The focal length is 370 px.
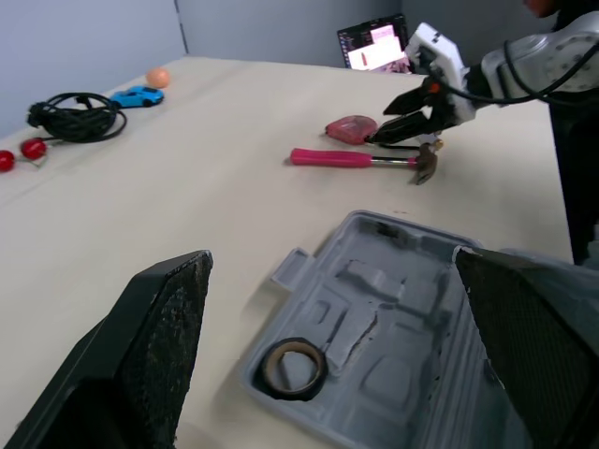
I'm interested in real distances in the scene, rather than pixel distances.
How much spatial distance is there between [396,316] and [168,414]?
220 mm

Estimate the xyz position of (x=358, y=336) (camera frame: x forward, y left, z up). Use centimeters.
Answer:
(25.5, -4.0, -7.6)

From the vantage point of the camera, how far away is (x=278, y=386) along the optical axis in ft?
0.739

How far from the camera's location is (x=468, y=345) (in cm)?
23.7

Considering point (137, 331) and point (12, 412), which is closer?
point (137, 331)

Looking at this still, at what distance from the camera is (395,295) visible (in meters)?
0.281

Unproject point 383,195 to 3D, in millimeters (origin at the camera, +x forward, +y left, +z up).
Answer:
(395, -88, 35)

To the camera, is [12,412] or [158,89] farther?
[158,89]

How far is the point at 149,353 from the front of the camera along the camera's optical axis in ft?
0.207

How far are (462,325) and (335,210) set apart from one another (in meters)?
0.172

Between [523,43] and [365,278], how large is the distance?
0.278m

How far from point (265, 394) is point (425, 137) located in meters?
0.349

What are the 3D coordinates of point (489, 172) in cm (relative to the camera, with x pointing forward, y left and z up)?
(42.1, -21.8, 6.4)

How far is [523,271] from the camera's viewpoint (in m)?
0.074

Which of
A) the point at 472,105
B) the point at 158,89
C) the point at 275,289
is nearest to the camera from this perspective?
the point at 275,289

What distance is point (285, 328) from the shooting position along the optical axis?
0.257 metres

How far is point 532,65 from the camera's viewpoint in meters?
0.337

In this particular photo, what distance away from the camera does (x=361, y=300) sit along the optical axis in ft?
0.913

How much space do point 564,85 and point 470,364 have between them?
276mm

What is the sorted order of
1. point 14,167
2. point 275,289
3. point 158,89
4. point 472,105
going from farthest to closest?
point 158,89 > point 14,167 > point 472,105 > point 275,289

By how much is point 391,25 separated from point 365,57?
0.140 meters

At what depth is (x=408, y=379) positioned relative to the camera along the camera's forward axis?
0.760 feet

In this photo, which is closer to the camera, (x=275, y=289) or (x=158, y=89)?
(x=275, y=289)
